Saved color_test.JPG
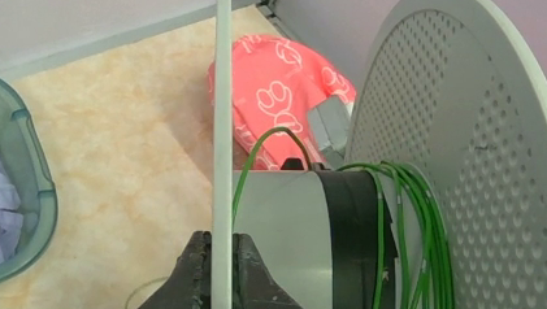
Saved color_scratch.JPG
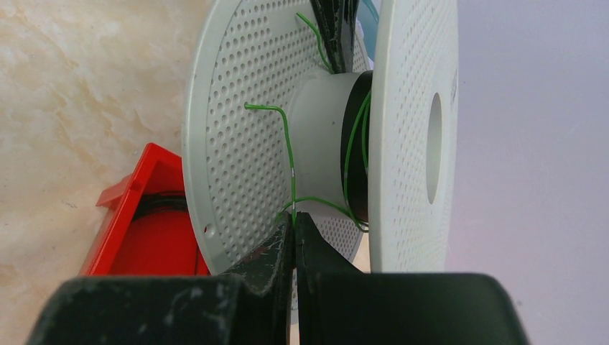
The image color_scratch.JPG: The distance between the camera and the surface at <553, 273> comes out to 19.6 inches.
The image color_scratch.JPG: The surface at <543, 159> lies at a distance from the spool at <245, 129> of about 20.2 inches.
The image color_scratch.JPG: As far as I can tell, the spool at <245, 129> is 5.0 inches from the camera.
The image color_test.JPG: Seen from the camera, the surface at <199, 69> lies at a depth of 31.7 inches.
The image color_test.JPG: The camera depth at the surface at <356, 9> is 34.9 inches.
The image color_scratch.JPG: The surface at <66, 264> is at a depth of 9.3 inches.
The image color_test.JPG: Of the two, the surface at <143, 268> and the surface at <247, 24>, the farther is the surface at <247, 24>.
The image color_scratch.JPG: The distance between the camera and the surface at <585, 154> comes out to 17.1 inches.
